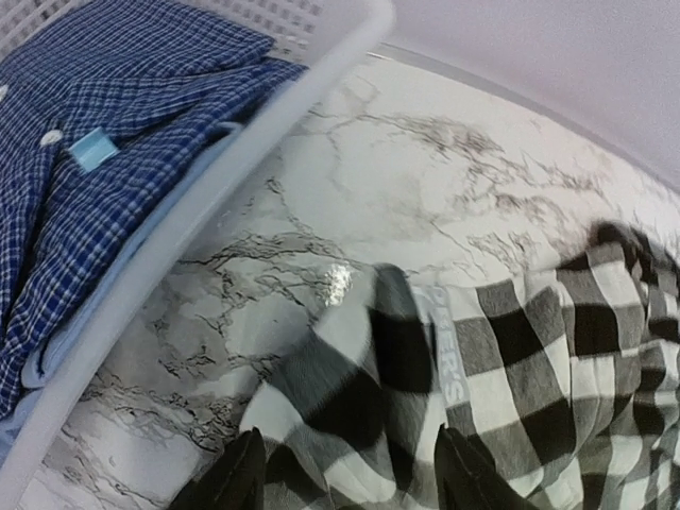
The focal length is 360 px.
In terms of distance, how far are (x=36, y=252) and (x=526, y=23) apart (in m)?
0.38

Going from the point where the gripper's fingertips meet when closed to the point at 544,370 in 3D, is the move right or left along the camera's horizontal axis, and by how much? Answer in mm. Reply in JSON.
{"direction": "right", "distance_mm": 133}

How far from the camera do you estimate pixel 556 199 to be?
294 millimetres

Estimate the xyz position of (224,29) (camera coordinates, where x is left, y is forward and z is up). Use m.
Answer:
(0.081, 0.194, 0.154)

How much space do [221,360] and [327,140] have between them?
0.555 feet

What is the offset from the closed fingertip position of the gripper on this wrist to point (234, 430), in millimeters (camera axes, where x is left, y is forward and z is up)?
(70, 104, -51)

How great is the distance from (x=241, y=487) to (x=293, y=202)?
188mm

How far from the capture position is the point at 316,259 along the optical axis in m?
0.23

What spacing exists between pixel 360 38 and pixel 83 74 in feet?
0.56

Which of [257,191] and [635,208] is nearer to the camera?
[257,191]

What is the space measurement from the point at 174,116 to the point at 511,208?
257 mm

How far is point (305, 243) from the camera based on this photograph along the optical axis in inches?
9.15

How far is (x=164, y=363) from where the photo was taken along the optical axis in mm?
196

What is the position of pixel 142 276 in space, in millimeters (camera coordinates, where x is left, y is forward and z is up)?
(69, 109, -5)

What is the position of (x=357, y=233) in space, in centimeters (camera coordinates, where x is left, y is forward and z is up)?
(-0.7, 24.2, 1.9)

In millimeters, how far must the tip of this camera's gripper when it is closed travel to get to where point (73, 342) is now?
98

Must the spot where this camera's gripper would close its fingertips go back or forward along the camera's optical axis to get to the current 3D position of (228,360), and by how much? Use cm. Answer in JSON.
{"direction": "forward", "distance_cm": 11.3}

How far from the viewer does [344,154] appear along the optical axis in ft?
0.83

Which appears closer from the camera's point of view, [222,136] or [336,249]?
[222,136]

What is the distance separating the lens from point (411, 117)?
0.28m

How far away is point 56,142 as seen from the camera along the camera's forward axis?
134mm

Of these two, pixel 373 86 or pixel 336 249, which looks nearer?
pixel 336 249

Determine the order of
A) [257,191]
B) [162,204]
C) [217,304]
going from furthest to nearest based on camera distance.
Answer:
1. [257,191]
2. [217,304]
3. [162,204]

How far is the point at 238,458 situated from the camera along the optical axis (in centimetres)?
7.8

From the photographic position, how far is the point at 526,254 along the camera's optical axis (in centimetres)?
27.1

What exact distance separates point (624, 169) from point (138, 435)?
544 mm

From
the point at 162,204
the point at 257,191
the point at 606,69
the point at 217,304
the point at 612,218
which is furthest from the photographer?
the point at 612,218
